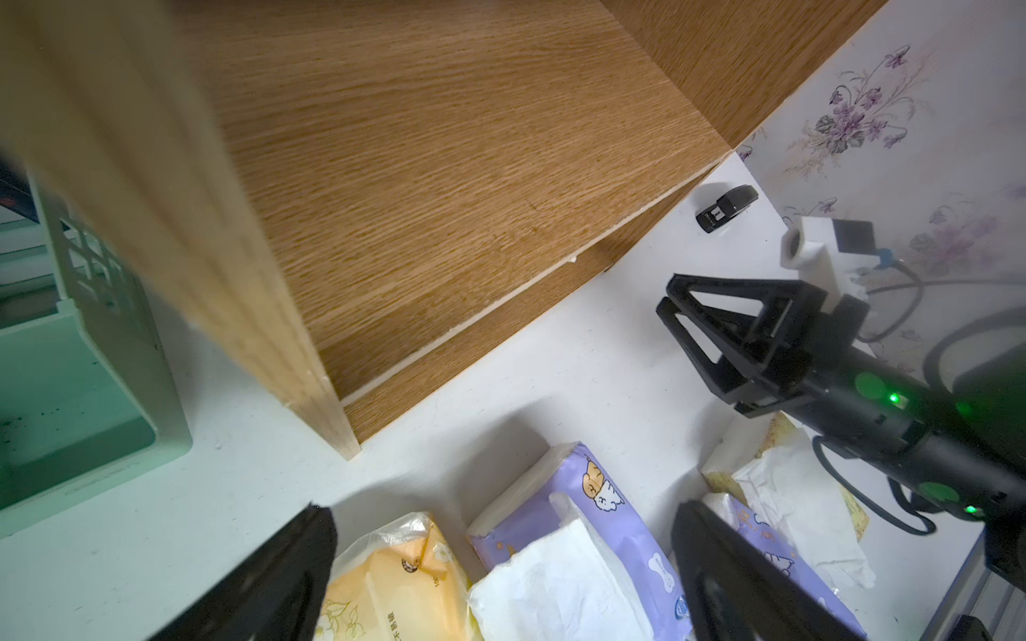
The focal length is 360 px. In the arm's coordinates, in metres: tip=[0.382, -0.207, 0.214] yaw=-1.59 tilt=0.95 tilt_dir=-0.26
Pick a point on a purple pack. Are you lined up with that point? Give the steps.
Purple pack: pixel (518, 519)
Where the gripper would land if lowered vertically: (422, 506)
Offset right in the image ~ 0.055 m
Offset up in the image ~ -0.006 m
Image right, in the arm's axes = (cos(yaw), sin(yaw)) = (cos(-1.59), sin(-1.59)) = (-0.019, -1.000)
Image up, in the arm's axes = (-sin(yaw), cos(yaw)) = (1.000, -0.019)
Move = offset right * image right + offset up * image up = 0.055 * (-0.019, -1.000) + (-0.006) * (1.000, -0.019) = (-0.007, -0.055) m
Goal = tip + move = (0.382, -0.207) + (-0.007, -0.055) = (0.375, -0.262) m
Length of the move = sqrt((-0.007)**2 + (-0.055)**2) = 0.055 m
Lined up (within 0.02 m)? 0.055 >= 0.02, so no
